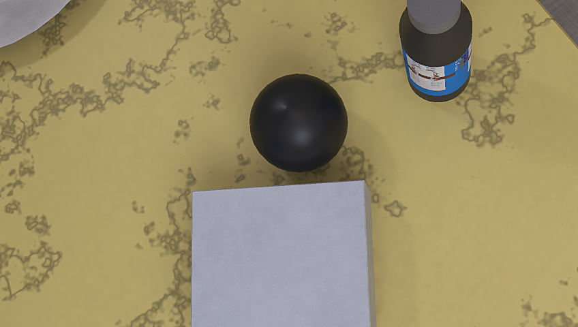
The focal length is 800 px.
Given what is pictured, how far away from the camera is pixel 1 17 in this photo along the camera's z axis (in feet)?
2.103

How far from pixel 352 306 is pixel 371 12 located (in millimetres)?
219

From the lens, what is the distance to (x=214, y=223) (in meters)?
0.531

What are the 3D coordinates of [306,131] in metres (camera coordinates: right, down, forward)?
(0.011, -0.021, 0.512)

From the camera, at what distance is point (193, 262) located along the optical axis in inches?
20.79

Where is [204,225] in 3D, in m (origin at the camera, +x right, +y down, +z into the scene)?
(-0.056, 0.041, 0.533)

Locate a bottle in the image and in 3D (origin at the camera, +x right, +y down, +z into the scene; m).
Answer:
(437,48), at (0.088, -0.068, 0.474)

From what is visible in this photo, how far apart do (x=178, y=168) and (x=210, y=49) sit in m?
0.094

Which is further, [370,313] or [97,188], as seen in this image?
[97,188]

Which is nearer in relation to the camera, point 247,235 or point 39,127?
point 247,235

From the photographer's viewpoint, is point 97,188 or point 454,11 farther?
point 97,188

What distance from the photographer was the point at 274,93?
1.710 ft

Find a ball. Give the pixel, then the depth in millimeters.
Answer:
(298, 122), 511 millimeters

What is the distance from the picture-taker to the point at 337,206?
1.697ft

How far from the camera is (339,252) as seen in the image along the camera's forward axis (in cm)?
51.0

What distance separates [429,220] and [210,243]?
14.8 centimetres

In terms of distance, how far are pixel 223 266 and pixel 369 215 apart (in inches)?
4.02

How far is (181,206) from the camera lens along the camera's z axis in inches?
22.95

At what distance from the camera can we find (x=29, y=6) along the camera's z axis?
0.636 m
